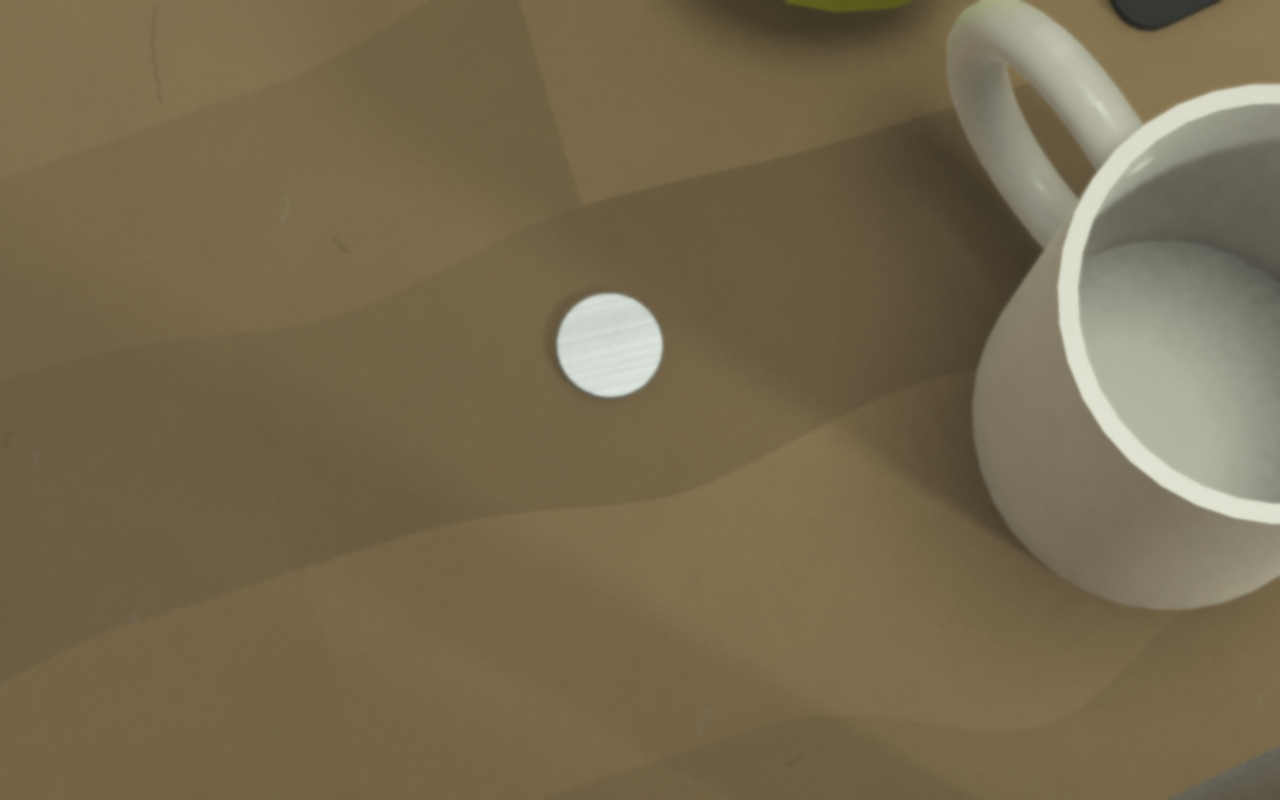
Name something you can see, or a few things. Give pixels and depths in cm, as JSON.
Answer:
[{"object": "coin", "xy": [609, 346], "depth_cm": 72.2}]

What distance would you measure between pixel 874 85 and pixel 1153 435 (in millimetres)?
79

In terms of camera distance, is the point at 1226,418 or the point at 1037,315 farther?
the point at 1226,418

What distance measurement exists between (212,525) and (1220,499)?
0.613ft

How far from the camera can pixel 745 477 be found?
72.1 centimetres

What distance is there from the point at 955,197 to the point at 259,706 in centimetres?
15.1

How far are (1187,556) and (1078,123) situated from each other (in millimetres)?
72

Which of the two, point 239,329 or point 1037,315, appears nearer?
point 1037,315

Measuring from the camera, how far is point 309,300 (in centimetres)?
72.3

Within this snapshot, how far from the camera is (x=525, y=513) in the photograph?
0.718m

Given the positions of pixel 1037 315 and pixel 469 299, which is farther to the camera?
pixel 469 299

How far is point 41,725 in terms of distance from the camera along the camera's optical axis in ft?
2.322

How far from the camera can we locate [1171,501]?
24.63 inches

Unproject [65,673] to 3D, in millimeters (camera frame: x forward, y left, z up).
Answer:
(709, 98, -47)

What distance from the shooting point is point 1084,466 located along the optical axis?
64.6 centimetres

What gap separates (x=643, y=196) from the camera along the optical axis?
72.9cm

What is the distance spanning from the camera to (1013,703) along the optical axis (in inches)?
28.20

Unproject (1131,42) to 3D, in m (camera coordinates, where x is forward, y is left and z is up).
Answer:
(0.738, -0.087, 0.064)
